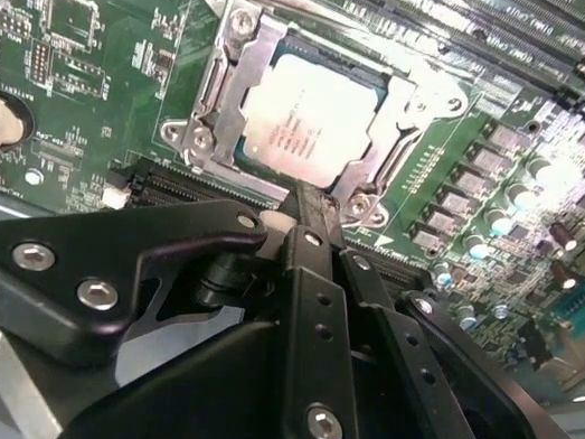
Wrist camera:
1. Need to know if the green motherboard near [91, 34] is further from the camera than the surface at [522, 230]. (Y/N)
N.
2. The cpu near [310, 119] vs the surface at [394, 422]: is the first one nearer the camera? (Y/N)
N.
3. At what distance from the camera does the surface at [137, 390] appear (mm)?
62 millimetres or so.
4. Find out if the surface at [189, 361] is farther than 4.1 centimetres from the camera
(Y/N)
Y.
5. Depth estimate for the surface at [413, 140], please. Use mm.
The depth is 173 millimetres.
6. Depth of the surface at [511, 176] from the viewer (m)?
0.184 metres from the camera.
